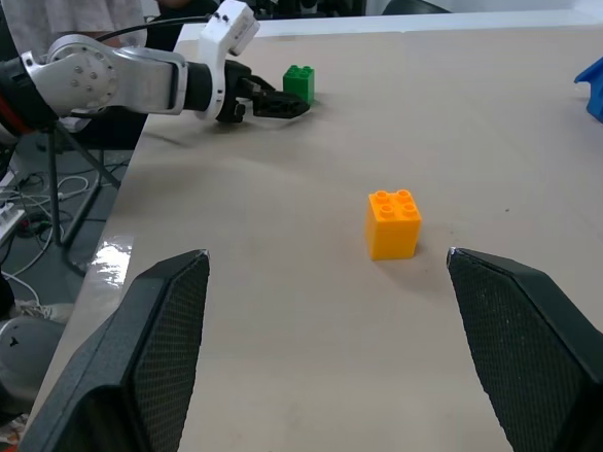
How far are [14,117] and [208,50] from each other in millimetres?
182

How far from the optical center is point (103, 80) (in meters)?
0.317

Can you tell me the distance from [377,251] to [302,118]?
227 millimetres

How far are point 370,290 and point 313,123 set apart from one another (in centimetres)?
23.9

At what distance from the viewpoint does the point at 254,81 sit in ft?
1.372

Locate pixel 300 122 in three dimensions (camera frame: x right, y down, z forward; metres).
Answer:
(-0.001, -0.113, 0.436)

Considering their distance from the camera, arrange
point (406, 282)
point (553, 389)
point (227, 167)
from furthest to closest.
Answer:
point (227, 167) → point (406, 282) → point (553, 389)

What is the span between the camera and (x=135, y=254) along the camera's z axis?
0.282 meters

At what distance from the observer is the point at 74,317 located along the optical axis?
0.849 feet

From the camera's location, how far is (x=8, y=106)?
0.299m

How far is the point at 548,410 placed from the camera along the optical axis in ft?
0.208

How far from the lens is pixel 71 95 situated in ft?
1.021

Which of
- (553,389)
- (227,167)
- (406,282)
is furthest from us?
(227,167)

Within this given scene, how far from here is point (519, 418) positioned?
0.072m

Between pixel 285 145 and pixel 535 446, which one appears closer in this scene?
pixel 535 446

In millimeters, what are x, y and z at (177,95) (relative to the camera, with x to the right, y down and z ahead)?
(-114, -120, 364)

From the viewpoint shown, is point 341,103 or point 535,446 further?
point 341,103

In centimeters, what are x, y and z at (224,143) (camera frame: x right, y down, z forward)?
(-7.8, -8.3, 40.5)

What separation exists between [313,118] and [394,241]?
227mm

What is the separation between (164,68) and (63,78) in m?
0.082

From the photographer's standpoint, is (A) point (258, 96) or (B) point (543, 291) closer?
(B) point (543, 291)

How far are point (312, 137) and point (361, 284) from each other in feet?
0.669

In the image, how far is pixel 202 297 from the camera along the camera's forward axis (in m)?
0.090
